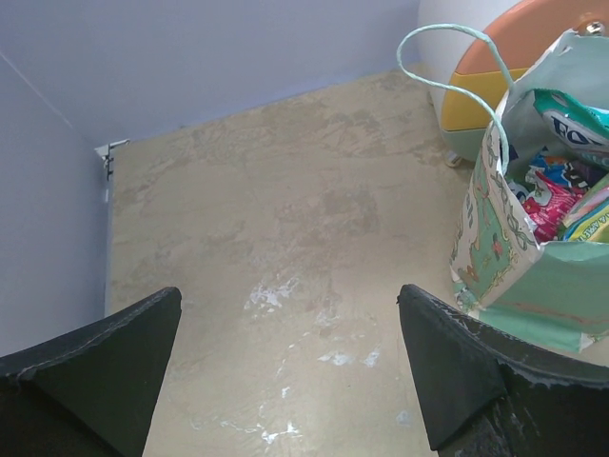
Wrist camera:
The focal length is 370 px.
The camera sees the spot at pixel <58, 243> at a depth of 49.4 centimeters.
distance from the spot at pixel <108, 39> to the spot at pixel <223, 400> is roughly 50.6 centimeters
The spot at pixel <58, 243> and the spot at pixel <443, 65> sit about 53.3 centimeters from each other.
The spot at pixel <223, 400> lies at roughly 42.9 centimeters from the camera.
